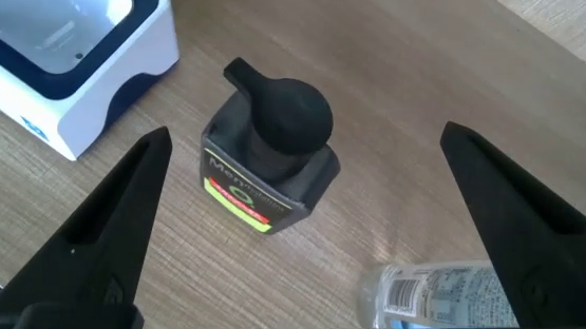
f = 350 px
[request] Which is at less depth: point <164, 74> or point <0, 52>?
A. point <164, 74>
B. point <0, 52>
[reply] B
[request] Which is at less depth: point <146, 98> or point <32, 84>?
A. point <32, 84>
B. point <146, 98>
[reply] A
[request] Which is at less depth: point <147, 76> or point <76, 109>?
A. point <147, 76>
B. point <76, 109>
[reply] B
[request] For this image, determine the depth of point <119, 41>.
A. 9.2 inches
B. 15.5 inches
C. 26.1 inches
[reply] A
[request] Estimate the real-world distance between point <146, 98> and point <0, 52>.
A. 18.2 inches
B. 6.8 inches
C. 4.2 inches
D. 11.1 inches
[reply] C
